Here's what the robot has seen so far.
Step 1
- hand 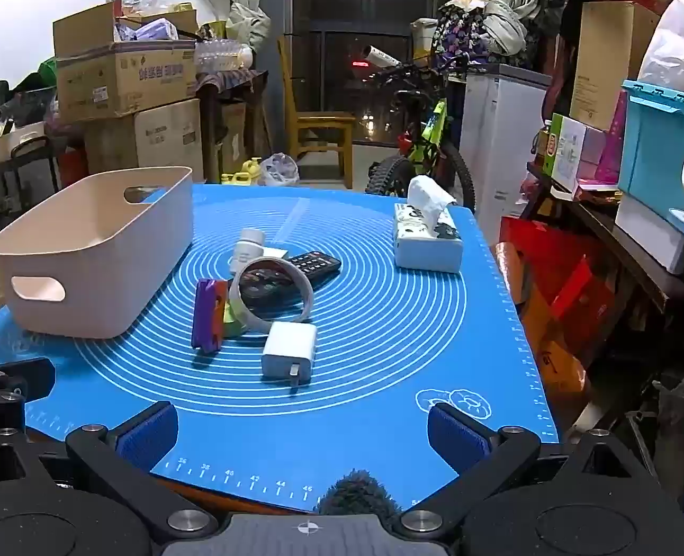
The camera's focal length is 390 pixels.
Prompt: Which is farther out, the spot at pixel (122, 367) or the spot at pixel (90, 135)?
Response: The spot at pixel (90, 135)

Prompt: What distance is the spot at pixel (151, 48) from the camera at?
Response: 97.6 centimetres

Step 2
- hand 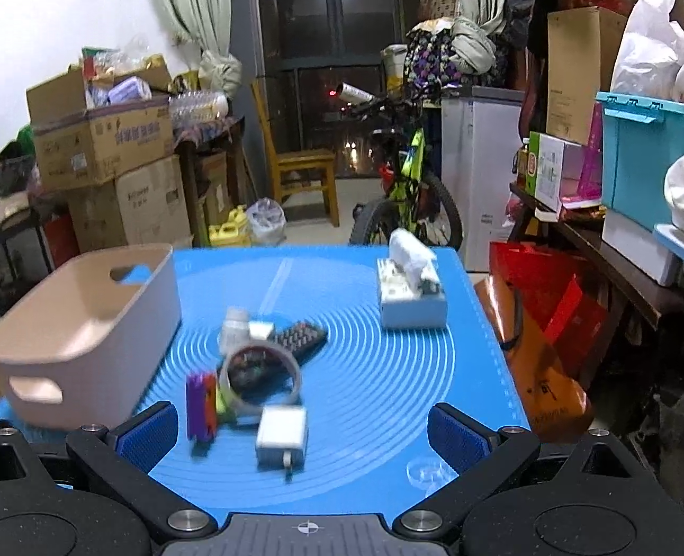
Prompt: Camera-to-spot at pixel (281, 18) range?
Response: 279.5 centimetres

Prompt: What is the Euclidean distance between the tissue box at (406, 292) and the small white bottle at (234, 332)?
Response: 23.0 centimetres

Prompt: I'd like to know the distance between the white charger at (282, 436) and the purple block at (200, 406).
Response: 8.5 centimetres

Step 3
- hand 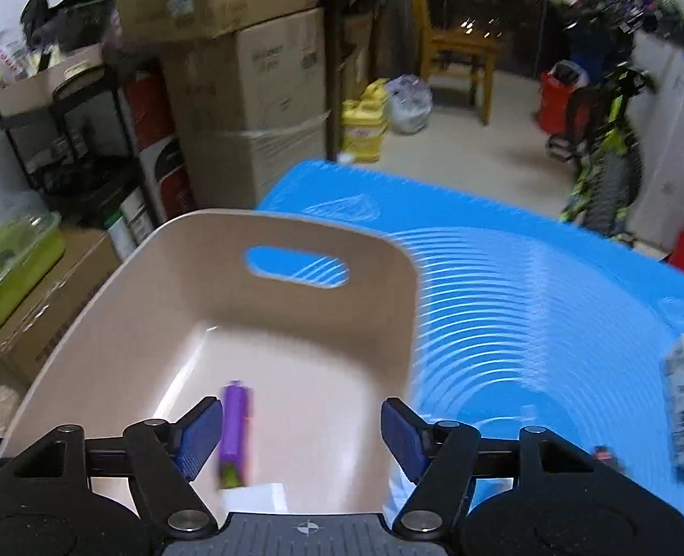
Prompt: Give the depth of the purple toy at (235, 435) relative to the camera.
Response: 24.3 centimetres

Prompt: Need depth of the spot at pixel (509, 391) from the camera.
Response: 31.3 centimetres

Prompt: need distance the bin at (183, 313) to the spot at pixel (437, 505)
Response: 30.8 centimetres

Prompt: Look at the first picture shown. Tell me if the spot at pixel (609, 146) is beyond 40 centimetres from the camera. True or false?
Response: True

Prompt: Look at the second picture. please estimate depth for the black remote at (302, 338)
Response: 49.3 centimetres

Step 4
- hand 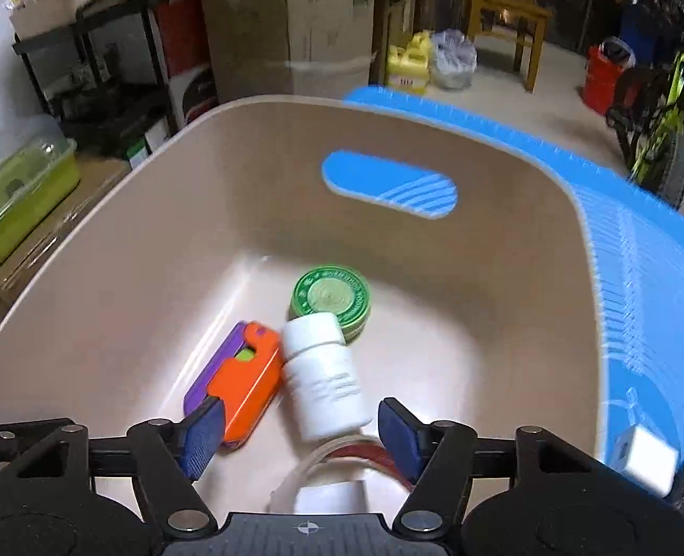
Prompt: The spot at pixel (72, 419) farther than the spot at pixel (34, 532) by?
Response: 10.9 centimetres

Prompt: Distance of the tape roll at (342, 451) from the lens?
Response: 18.0 centimetres

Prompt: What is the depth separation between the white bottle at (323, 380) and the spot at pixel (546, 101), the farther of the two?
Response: 137.8 centimetres

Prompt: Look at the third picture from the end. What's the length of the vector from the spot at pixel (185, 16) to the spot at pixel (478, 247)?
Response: 195.0 centimetres

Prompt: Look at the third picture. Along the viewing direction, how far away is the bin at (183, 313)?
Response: 32.5 centimetres

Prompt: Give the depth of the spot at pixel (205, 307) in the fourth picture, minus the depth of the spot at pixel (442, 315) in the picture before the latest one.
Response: -13.0 centimetres

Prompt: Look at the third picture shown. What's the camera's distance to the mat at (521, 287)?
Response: 40.0 centimetres

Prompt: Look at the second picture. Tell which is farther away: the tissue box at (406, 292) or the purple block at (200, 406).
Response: The tissue box

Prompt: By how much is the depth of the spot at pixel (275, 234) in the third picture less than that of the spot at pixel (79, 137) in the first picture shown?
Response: 79.8 centimetres

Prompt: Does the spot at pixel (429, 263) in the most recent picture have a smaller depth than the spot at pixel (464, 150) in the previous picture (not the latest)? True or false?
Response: True

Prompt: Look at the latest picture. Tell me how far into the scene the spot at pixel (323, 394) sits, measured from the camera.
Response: 18.0 centimetres

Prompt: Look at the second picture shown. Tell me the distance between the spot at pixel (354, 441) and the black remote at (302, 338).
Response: 16.9 centimetres

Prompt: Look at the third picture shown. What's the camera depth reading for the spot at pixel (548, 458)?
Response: 7.7 centimetres

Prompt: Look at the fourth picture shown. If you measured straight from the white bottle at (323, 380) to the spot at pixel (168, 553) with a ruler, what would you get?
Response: 14.3 centimetres

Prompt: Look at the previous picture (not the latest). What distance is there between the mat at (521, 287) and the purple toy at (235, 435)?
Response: 32.6 centimetres

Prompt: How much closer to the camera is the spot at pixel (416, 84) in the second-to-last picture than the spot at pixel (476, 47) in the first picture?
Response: 26.6 centimetres

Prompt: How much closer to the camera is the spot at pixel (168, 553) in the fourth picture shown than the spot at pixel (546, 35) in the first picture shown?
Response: 164.1 centimetres

